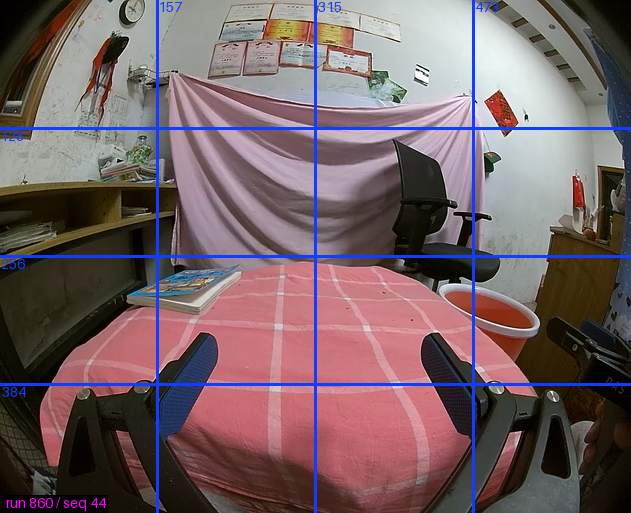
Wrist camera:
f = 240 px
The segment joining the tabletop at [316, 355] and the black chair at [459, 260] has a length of 0.752 m.
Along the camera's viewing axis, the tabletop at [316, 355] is 0.233 m out.
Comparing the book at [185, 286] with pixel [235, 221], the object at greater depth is pixel [235, 221].
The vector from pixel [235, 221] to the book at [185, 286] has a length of 0.850 m.
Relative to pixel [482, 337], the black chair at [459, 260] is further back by 0.490 m.
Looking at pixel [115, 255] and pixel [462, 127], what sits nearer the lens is pixel [115, 255].
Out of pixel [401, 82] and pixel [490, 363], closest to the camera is pixel [490, 363].
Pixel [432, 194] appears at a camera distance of 1.097 m.
